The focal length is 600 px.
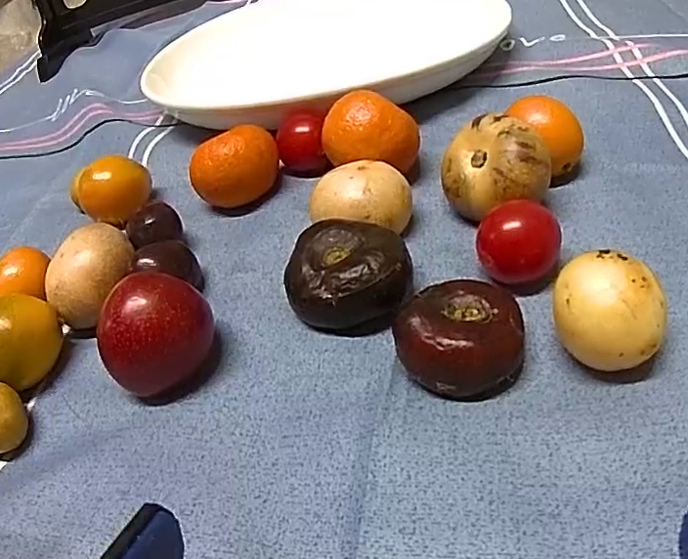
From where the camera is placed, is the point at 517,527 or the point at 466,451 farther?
the point at 466,451

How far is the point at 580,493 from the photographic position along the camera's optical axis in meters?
0.138

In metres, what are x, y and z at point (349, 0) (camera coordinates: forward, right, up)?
(0.476, -0.002, 0.238)

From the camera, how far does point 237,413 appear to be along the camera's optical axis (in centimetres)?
19.1

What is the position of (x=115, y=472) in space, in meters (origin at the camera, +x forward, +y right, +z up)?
(0.175, -0.074, -0.059)

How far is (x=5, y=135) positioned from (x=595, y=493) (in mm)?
542

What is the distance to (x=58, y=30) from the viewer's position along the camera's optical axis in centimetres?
64.4

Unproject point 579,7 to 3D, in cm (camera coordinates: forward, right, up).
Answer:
(42.4, 18.0, 22.5)

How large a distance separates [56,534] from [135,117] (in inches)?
12.57

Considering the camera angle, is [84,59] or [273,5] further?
[84,59]

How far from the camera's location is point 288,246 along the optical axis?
25.6cm

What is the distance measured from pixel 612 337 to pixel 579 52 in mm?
271

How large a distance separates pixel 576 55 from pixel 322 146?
0.620 ft

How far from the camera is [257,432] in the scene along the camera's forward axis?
0.183 meters

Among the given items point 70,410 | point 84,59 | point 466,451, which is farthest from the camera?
point 84,59

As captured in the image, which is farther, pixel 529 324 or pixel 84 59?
pixel 84 59

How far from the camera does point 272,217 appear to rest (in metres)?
0.278

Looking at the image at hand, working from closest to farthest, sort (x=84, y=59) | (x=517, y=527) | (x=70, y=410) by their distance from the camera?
1. (x=517, y=527)
2. (x=70, y=410)
3. (x=84, y=59)

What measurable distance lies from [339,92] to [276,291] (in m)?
0.119

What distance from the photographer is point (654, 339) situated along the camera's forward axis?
156 mm

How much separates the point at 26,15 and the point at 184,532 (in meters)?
1.573

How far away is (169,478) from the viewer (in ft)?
0.556

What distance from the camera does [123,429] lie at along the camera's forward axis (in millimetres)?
194
